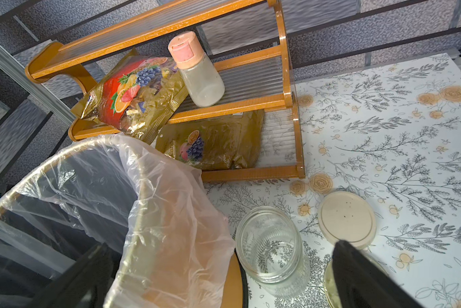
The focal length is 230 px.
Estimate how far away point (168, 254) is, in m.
0.168
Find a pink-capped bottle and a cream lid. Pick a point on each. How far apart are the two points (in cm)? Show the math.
Pink-capped bottle: pixel (203, 82), depth ≈ 38.1 cm
Cream lid: pixel (347, 215), depth ≈ 34.7 cm
Difference in the image plane ≈ 29.7 cm
Depth difference = 38.1 - 34.7 = 3.4 cm
Straight-line distance = √(difference in the image plane² + depth difference²) = √(29.7² + 3.4²) = 29.9 cm
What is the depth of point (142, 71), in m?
0.461
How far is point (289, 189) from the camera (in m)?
0.423
